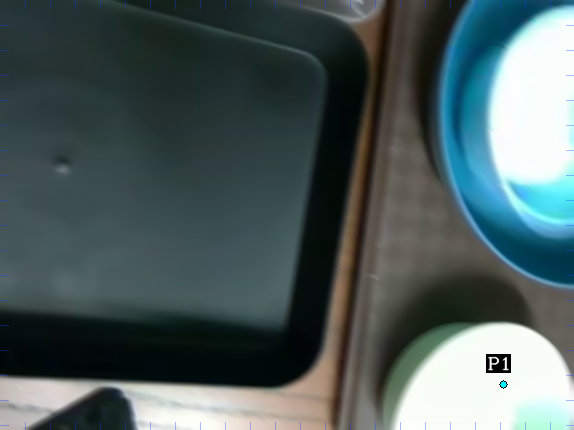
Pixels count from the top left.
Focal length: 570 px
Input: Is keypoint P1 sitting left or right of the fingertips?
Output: right
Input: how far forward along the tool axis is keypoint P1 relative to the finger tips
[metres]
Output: 0.201
